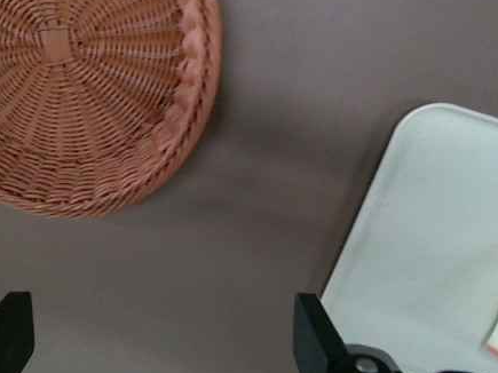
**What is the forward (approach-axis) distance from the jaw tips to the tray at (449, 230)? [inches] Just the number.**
8.6

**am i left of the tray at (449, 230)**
yes

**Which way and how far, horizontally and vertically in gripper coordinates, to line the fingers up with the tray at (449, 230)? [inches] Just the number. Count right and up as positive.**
[9.1, -2.0]

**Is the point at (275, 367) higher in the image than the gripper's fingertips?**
no

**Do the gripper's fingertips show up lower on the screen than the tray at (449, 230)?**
yes

